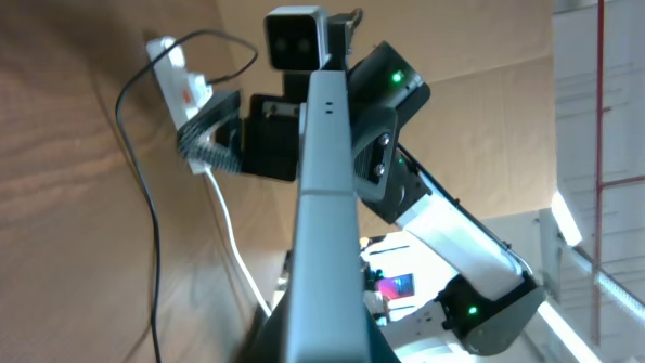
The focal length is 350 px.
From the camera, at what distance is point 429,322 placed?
0.479 metres

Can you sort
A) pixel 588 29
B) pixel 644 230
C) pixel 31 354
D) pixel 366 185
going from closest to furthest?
pixel 366 185
pixel 31 354
pixel 588 29
pixel 644 230

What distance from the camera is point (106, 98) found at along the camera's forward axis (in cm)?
39.8

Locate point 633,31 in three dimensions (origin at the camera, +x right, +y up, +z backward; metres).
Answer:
(2.382, 1.147, -2.703)

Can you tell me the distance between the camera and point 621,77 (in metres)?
2.814

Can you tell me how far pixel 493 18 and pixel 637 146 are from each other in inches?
122.01

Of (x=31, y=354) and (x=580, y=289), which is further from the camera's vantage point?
(x=580, y=289)

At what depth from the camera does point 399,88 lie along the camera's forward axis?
31.7 centimetres

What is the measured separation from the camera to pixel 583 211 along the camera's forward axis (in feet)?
10.522

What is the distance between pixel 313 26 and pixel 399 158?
0.170 metres

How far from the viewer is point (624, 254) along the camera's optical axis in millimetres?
3280

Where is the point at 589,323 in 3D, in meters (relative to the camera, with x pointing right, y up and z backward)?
(2.703, -1.441, -3.566)

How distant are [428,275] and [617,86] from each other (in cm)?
216.3

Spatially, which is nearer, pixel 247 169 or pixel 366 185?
pixel 366 185

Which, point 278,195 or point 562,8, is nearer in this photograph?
point 278,195

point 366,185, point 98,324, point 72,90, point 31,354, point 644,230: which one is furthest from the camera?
point 644,230

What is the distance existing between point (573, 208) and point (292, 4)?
312.8 cm

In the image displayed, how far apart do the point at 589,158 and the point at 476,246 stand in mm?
3417

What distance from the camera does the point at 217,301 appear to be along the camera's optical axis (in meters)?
0.565

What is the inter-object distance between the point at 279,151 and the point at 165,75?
1.079ft

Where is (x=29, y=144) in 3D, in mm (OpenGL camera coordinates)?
(-245, 31, -288)

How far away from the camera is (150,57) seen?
0.508m

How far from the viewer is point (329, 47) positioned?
0.856 ft
